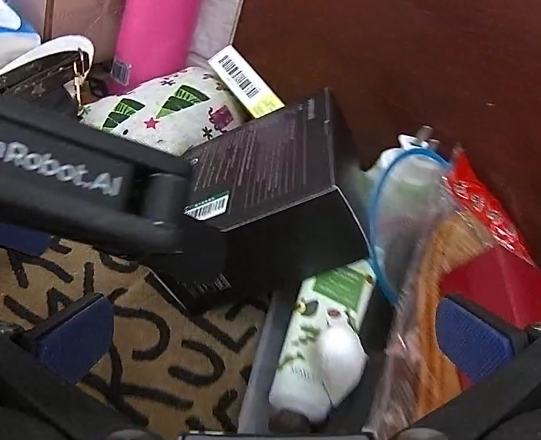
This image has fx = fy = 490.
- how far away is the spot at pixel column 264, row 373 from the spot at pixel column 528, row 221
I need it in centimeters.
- 20.8 centimeters
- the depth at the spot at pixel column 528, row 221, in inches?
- The spot at pixel column 528, row 221 sits about 12.1 inches away.
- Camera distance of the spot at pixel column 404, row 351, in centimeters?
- I'd say 19.1 centimeters.
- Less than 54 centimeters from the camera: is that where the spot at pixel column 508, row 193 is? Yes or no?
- Yes.
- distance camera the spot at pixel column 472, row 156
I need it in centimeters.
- It's about 31.6 centimeters away.
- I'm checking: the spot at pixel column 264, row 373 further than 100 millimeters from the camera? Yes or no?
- Yes.
